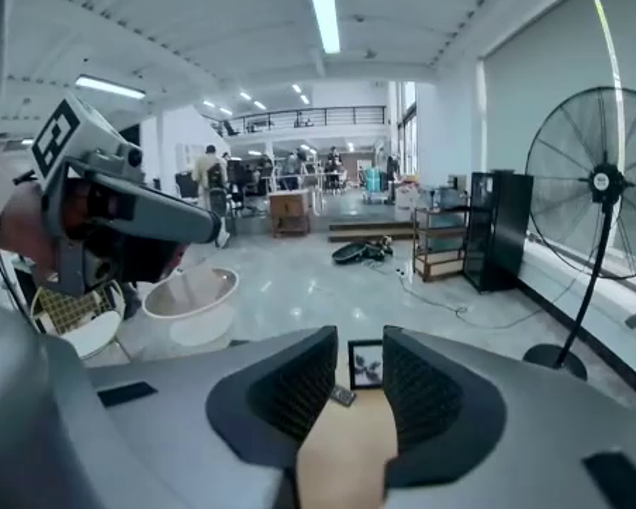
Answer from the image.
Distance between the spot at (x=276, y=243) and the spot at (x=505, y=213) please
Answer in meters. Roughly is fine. approx 3.11 m
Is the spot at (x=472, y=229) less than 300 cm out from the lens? yes
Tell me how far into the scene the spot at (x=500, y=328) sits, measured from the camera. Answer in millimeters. It's 1167 mm away.
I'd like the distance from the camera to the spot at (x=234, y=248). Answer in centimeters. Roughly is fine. Roughly 345 cm from the viewpoint.
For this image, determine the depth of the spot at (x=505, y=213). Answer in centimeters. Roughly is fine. It's about 126 cm away.
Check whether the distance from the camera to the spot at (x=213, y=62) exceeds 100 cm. yes
